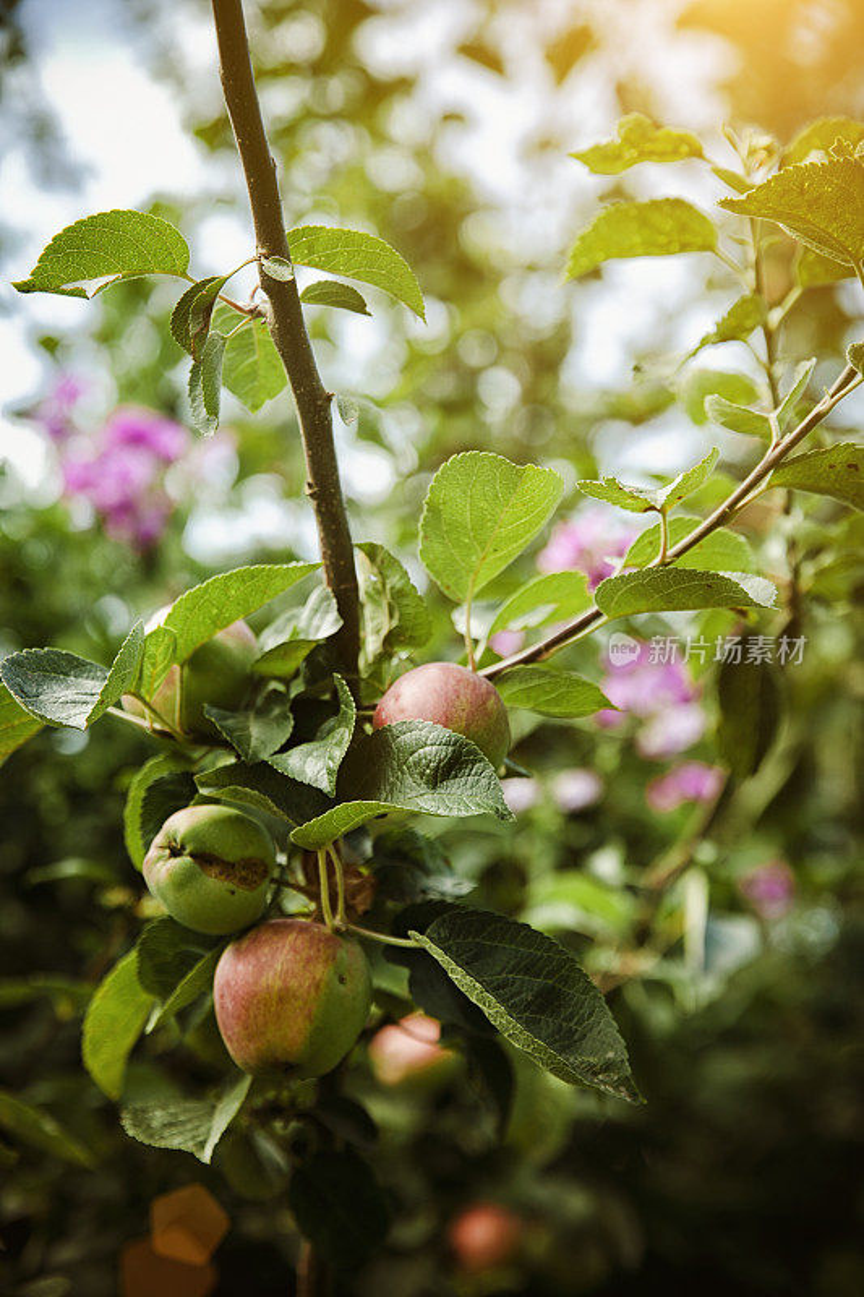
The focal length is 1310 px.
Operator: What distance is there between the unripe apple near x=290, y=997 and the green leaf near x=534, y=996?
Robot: That's roughly 8.2 centimeters.
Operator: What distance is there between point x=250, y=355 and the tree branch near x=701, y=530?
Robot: That's roughly 19.3 centimeters.
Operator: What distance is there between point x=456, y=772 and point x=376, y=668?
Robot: That's roughly 9.4 centimeters.
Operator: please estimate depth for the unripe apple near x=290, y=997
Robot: Roughly 44.0 centimeters from the viewpoint.
